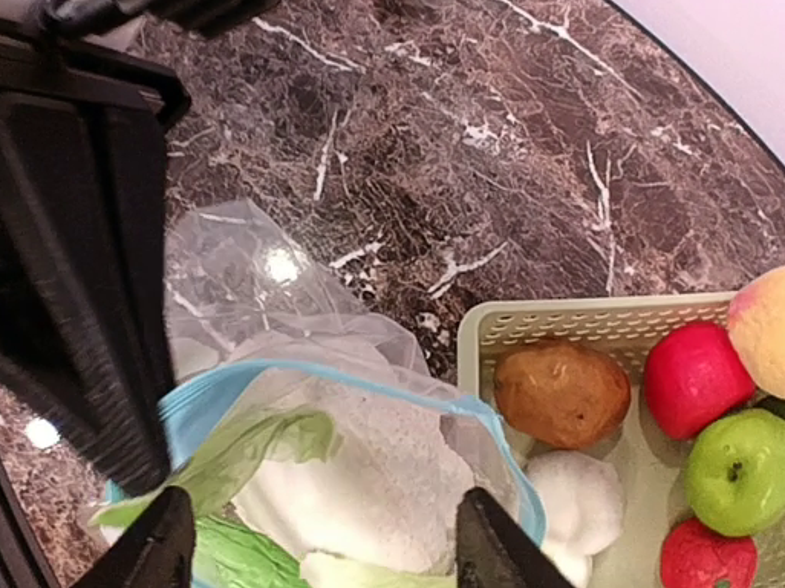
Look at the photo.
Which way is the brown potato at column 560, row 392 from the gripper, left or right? right
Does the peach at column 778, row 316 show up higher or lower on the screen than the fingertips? higher
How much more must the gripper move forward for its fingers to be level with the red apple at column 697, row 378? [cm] 12.8 centimeters
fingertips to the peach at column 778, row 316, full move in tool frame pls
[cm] right by 23.5 centimeters, down by 3.0 centimeters, forward by 10.4 centimeters
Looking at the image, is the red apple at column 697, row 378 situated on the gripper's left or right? right
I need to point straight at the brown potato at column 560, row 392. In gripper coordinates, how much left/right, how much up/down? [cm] right by 13.2 centimeters, down by 10.0 centimeters
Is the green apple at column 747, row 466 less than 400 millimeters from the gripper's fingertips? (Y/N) Y
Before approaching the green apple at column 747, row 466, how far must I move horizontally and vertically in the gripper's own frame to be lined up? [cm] right by 23.0 centimeters, down by 10.7 centimeters
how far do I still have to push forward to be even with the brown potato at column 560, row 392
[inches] 5.7 inches
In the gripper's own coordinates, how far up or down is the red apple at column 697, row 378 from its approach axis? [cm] down by 8.7 centimeters
